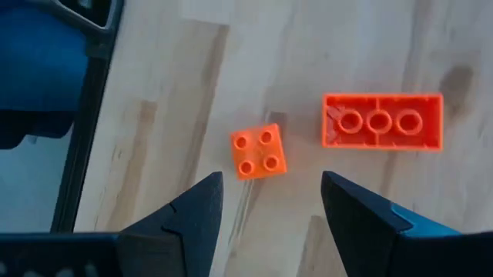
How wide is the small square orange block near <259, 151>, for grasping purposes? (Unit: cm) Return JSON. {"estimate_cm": 3.2}
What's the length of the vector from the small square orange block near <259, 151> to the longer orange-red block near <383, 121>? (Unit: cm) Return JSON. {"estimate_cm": 7.5}
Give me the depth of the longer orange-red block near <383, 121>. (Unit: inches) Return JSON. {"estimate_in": 5.7}
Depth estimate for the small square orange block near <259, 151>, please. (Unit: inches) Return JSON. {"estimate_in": 6.2}
